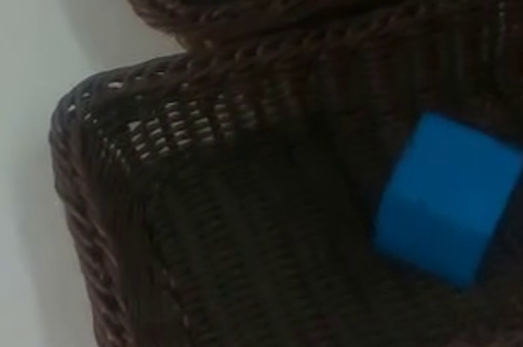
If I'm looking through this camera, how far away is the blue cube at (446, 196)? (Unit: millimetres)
roughly 461 millimetres

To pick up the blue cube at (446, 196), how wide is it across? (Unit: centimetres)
roughly 4.8 centimetres

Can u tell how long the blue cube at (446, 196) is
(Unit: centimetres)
roughly 6.8 centimetres

